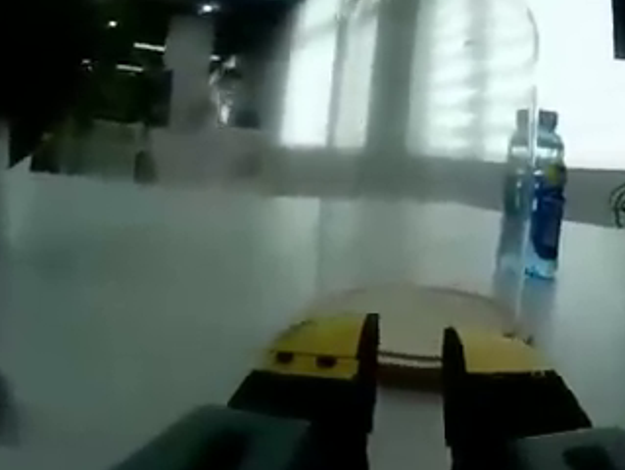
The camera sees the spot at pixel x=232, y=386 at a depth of 23 cm.
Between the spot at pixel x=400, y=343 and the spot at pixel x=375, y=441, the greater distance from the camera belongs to the spot at pixel x=400, y=343.
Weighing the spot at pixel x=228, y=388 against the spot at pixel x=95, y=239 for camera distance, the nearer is the spot at pixel x=228, y=388.
